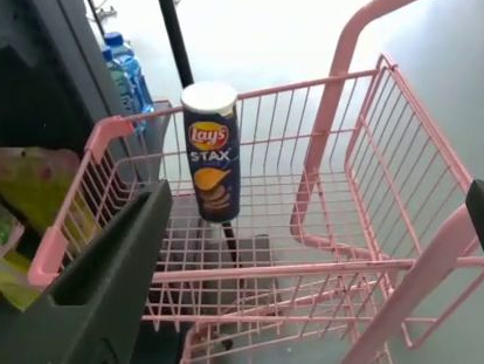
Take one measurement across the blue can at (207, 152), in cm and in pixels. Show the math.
Physical size ≈ 6.9 cm
Edges: (187, 154), (239, 150)
Size in the image = √((239 − 187)² + (154 − 150)²) = 52 px
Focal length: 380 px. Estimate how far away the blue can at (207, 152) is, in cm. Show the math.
Distance from the camera = focal length × physical size ÷ size in the image = 380 × 6.9 ÷ 52 = 50.4 cm
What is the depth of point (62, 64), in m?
0.511
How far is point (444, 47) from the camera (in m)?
2.213
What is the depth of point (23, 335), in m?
0.069
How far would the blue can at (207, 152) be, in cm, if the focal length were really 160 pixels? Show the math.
Distance from the camera = focal length × physical size ÷ size in the image = 160 × 6.9 ÷ 52 = 21.2 cm
